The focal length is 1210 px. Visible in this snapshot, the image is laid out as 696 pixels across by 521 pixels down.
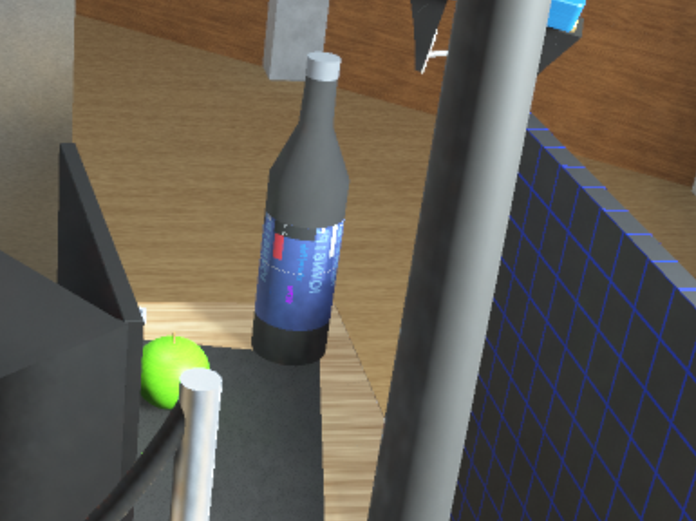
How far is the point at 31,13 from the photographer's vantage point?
210.4 centimetres

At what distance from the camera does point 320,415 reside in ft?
3.655

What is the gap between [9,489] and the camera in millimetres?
770

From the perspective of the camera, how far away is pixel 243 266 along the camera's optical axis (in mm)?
2882

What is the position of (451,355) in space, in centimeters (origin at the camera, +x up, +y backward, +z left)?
(-4.6, -58.2, -4.9)

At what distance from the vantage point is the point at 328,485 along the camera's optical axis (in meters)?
1.022

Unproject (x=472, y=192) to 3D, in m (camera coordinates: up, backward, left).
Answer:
(0.031, -0.558, -0.057)

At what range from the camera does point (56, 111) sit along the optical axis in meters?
2.195

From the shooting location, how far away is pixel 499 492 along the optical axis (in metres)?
1.133

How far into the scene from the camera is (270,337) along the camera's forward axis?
1.176 meters

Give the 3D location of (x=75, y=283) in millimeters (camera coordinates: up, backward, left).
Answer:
(-19, -1016, 231)

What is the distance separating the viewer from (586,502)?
3.148 feet
